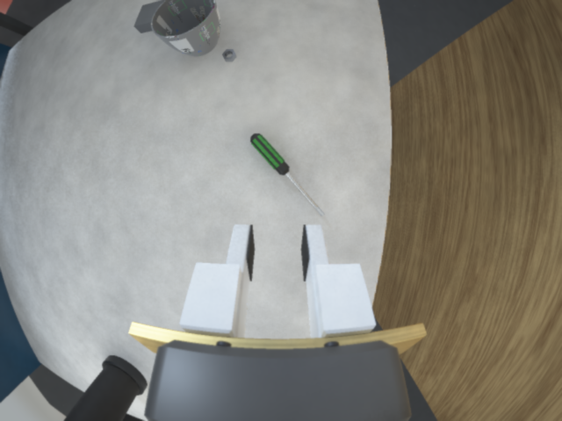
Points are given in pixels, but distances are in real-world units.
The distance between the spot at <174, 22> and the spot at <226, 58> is 8 centimeters.
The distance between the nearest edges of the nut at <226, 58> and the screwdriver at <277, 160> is 9 centimeters.
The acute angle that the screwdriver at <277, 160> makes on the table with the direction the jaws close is 48°.
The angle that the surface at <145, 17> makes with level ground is 1°.
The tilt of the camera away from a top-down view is 9°.
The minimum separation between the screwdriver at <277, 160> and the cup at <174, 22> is 11 centimeters.
